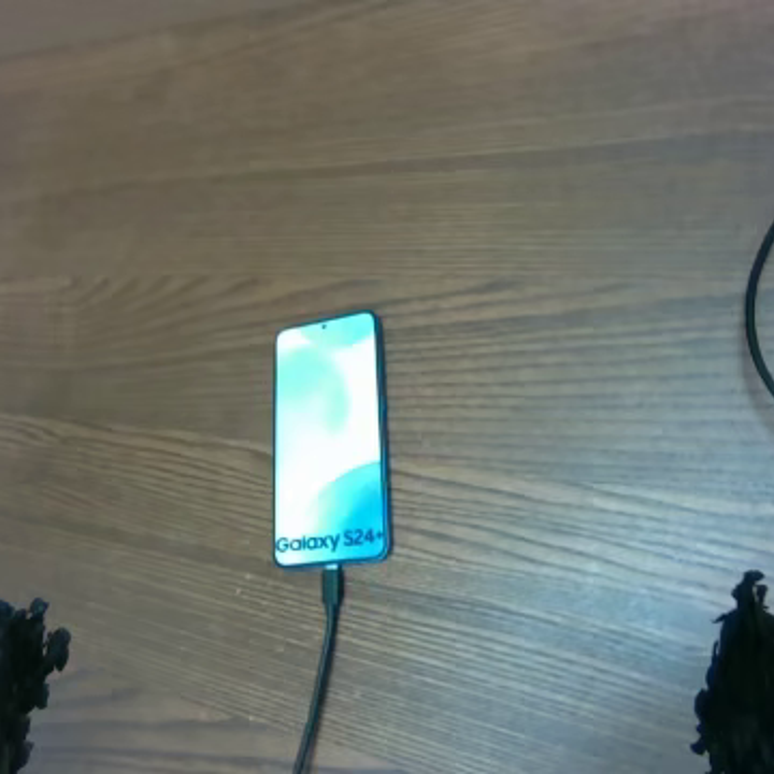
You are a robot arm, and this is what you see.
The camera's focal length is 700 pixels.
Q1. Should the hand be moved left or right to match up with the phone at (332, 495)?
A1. left

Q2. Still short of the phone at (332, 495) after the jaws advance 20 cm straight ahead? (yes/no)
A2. yes

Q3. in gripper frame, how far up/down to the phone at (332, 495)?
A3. down: 16.6 cm

